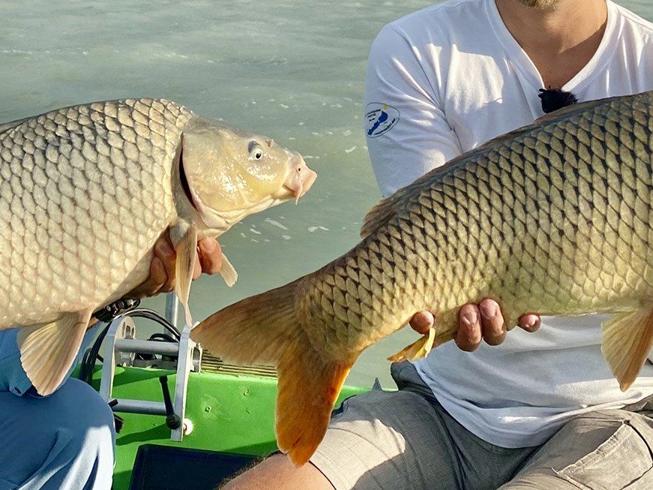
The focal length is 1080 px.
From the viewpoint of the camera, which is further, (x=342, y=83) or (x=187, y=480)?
(x=342, y=83)

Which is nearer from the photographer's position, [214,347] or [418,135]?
[214,347]

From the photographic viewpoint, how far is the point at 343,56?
832 inches

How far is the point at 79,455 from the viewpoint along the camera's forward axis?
2.29 meters

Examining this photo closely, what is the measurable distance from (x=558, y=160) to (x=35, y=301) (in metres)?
0.96

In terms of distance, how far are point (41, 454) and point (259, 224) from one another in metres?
8.68

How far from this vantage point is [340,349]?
196cm

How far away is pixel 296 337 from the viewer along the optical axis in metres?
1.97

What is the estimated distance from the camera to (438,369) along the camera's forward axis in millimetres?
2546

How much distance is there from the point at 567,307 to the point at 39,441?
1.12 metres

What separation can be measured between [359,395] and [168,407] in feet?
1.91

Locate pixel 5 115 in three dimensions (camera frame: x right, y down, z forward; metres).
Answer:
(-4.41, -1.78, 14.44)

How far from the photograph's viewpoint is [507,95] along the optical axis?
2538 millimetres

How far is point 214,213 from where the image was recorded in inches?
78.4

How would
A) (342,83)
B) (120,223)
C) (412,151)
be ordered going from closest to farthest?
(120,223) < (412,151) < (342,83)

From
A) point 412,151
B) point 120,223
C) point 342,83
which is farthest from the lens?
point 342,83

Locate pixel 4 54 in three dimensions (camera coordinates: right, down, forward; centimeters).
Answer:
(-636, -376, 2069)

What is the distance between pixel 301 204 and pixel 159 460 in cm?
923

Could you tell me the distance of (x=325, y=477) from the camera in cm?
228

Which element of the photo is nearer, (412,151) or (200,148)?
(200,148)

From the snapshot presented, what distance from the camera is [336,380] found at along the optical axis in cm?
198

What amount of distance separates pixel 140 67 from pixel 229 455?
1715 cm

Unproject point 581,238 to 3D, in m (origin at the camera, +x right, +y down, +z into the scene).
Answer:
(0.45, -0.01, 1.96)
